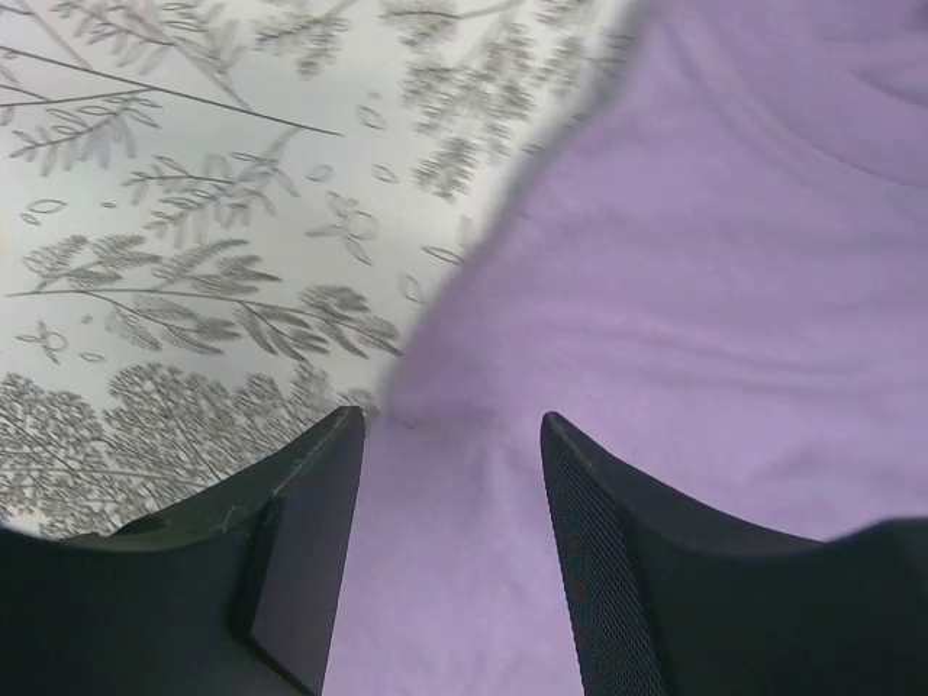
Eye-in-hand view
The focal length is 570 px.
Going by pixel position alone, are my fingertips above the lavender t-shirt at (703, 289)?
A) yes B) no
B)
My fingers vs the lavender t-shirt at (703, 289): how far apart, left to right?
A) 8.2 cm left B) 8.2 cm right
B)
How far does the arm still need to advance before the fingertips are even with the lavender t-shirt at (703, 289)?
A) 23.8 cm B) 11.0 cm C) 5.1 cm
C)
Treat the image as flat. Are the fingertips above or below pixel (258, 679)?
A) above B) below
A)
